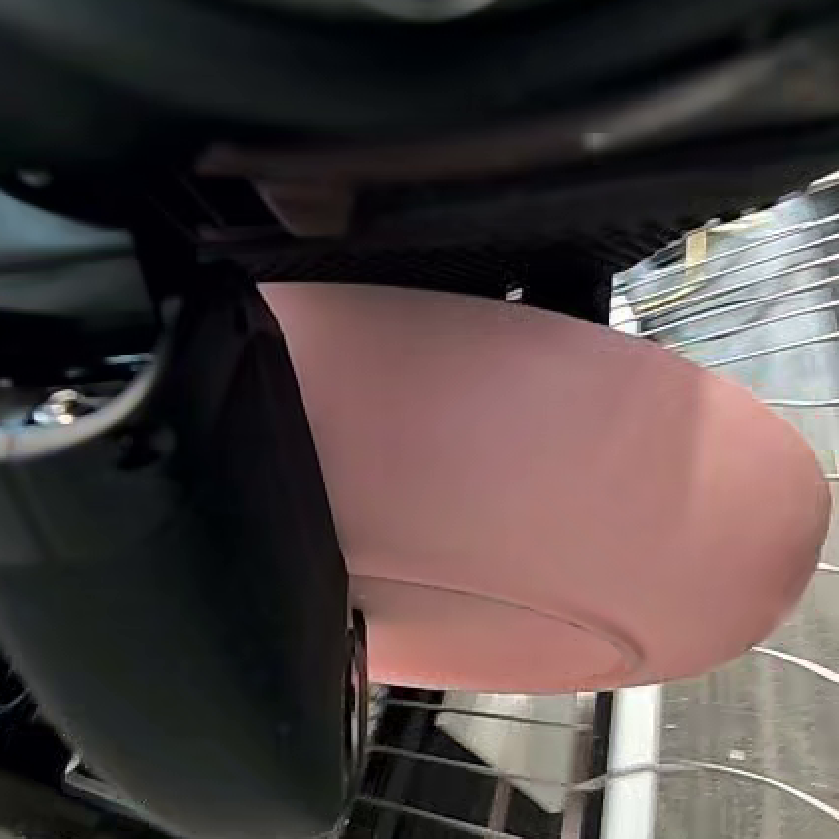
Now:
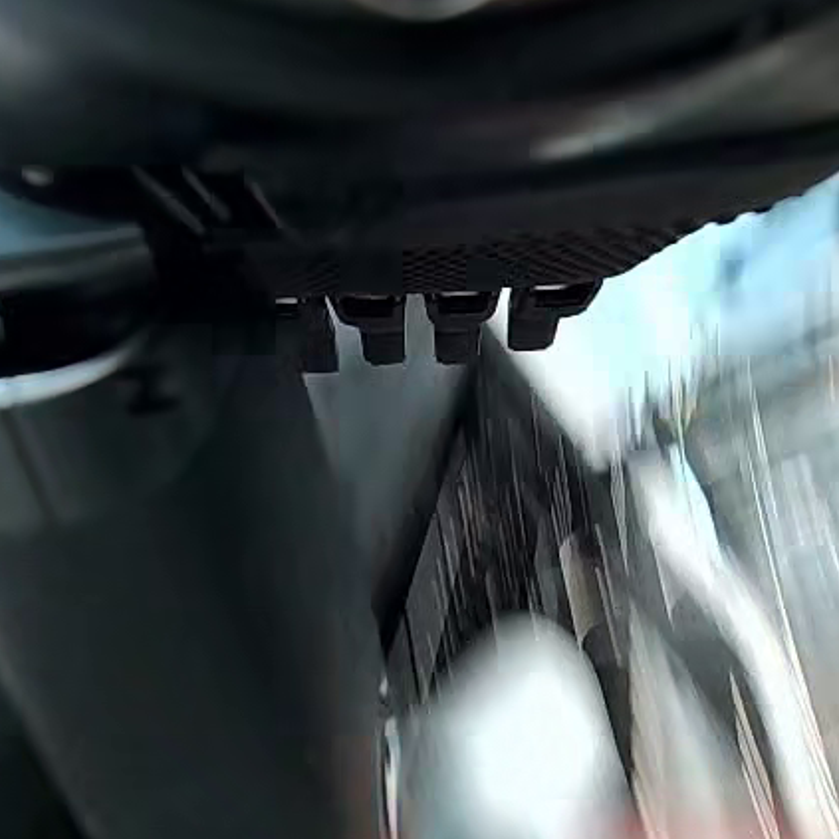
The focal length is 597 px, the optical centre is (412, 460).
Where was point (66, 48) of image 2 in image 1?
on the gripper
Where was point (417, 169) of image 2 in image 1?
on the gripper
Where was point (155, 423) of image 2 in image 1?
on the gripper
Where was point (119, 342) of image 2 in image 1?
on the gripper
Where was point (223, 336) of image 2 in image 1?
on the gripper
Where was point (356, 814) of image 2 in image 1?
on the gripper
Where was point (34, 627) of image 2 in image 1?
on the gripper
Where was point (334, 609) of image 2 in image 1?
on the gripper
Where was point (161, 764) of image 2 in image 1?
on the gripper
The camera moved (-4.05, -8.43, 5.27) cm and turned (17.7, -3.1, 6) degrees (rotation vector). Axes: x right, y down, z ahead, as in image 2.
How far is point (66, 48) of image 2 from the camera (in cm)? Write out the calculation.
Same point in image 1: it moves with the camera, so can't triangulate
Estimated depth ≈ 4.2 cm
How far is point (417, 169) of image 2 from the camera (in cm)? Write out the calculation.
Same point in image 1: it moves with the camera, so can't triangulate
Estimated depth ≈ 5.0 cm
